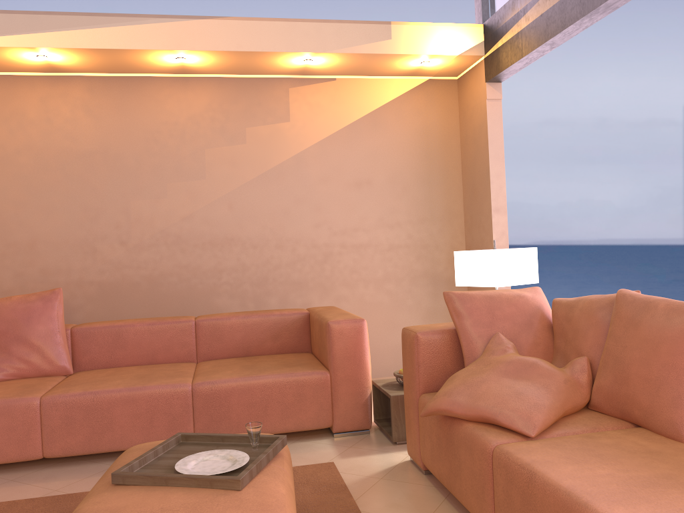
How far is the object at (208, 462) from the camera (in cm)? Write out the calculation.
Edge pixels: (174, 465), (249, 458)
Real span ≈ 24.6 cm
Span in the image = √((249 − 174)² + (465 − 458)²) = 75 px
Focal length ≈ 590 px
Depth = focal length × real span / span in the image = 590 × 24.6 / 75 = 193.5 cm
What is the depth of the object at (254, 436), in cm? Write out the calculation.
Edge pixels: (253, 421), (253, 447)
Real span ≈ 9.1 cm
Span in the image = 447 − 421 = 26 px
Depth = focal length × real span / span in the image = 590 × 9.1 / 26 = 206.5 cm
